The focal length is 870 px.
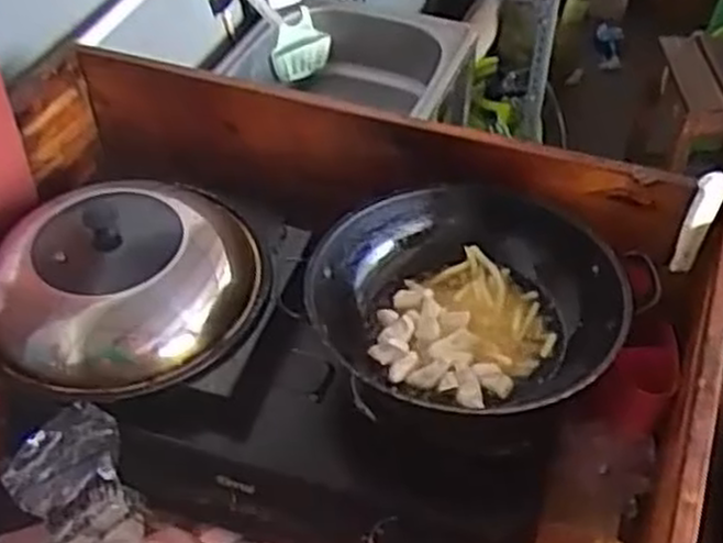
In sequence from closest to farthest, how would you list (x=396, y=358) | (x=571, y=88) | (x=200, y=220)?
(x=396, y=358) < (x=200, y=220) < (x=571, y=88)

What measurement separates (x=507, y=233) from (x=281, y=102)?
0.33 m

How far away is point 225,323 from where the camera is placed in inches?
37.32

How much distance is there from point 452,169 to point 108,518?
20.92 inches

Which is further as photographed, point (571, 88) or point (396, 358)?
point (571, 88)

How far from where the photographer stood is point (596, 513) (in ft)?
3.03

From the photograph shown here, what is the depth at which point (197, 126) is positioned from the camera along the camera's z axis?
115.4 centimetres

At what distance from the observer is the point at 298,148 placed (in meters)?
1.10

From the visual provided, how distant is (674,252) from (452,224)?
0.23 meters

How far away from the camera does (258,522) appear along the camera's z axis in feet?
2.95

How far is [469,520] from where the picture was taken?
920mm

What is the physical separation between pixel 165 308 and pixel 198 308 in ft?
0.13

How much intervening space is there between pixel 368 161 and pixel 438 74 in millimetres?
688

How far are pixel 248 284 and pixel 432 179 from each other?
0.25 metres

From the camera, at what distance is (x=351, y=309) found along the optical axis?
92.5 centimetres

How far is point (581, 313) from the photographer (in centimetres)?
90.6

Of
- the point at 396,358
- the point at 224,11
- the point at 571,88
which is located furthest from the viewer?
the point at 571,88

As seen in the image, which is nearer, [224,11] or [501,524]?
[501,524]

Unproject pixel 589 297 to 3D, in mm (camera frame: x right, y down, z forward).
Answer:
(237, 27, 901)

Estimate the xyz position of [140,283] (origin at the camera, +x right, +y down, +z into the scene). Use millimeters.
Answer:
(-240, 13, 950)

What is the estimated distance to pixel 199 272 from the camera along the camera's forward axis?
39.61 inches

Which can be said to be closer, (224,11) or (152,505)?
(152,505)

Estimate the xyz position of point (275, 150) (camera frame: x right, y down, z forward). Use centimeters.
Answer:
(-11.0, -15.5, 112.0)
